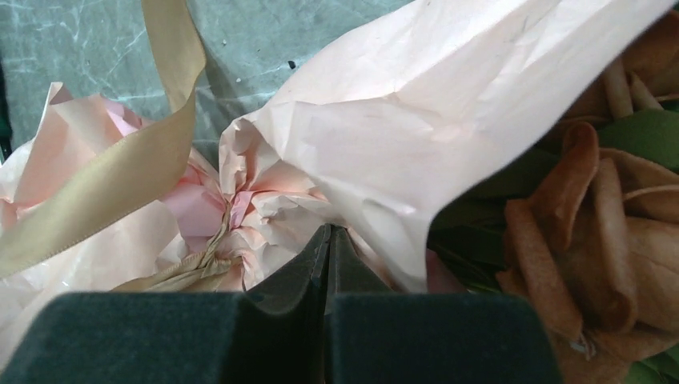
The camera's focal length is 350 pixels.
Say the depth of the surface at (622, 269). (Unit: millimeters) 78
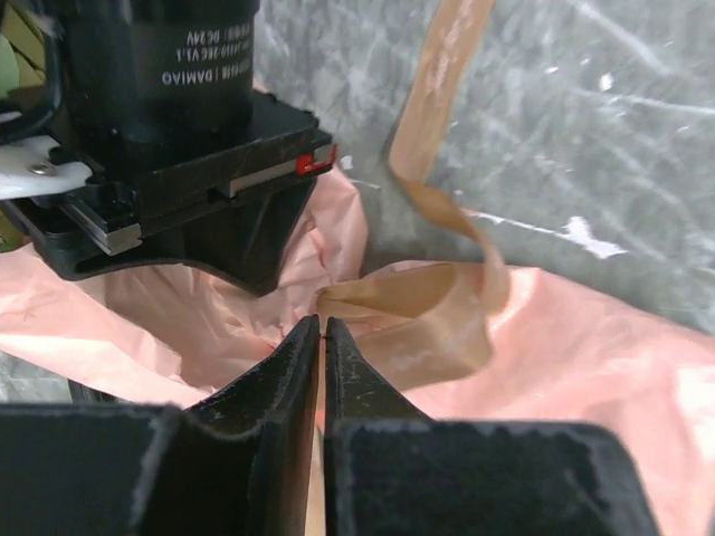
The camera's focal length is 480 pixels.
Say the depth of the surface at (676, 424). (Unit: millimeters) 181
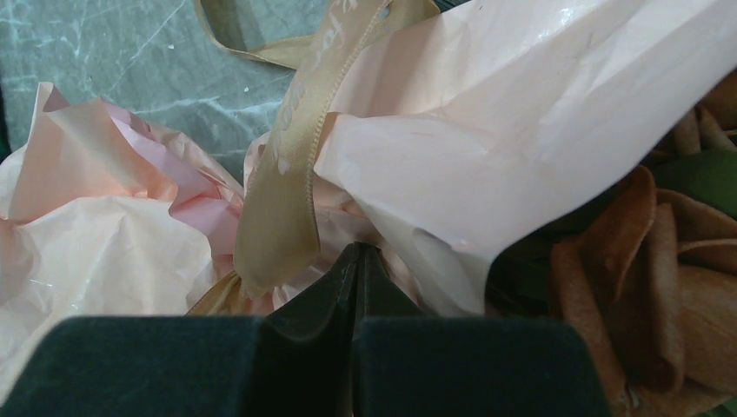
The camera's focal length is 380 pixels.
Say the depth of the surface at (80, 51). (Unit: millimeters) 245
